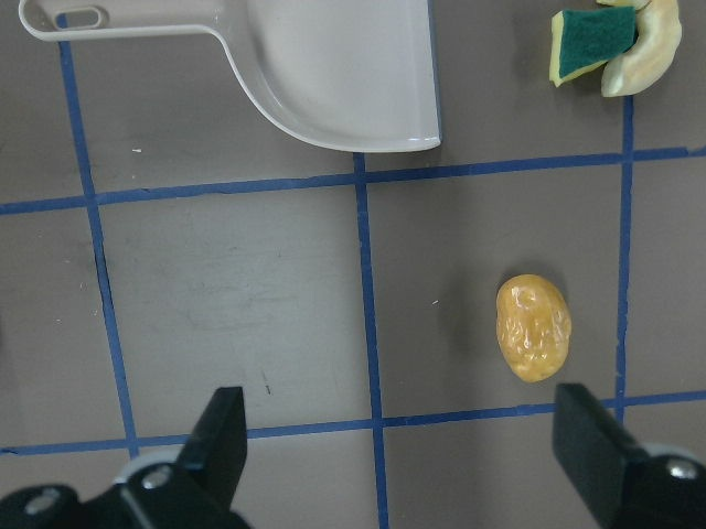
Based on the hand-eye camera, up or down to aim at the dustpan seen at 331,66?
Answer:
up
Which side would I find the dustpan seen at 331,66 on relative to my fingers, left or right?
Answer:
left
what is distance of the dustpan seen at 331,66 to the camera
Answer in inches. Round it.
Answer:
17 in
